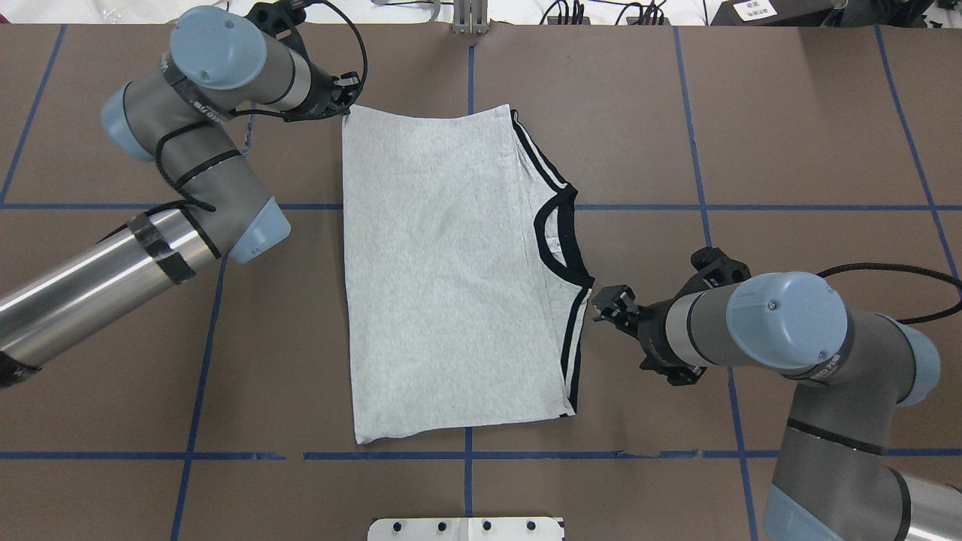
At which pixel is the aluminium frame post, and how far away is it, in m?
(470, 16), 0.991 m
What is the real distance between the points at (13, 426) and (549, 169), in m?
0.907
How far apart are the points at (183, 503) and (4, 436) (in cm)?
28.4
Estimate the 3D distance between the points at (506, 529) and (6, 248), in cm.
90.9
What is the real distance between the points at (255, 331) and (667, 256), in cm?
67.4
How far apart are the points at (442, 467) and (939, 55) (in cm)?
121.4
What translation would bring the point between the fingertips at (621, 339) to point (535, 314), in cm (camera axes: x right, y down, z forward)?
-10.7, -2.5, 10.3
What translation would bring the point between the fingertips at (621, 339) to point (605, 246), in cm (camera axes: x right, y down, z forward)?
1.4, -13.3, 15.6
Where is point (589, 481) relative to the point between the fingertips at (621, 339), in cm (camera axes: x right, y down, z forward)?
-3.8, 20.5, 2.5
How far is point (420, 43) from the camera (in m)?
1.025
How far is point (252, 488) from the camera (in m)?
0.738
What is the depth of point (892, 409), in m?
0.441
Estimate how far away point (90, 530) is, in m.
0.713
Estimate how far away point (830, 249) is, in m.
0.877
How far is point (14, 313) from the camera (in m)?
0.481
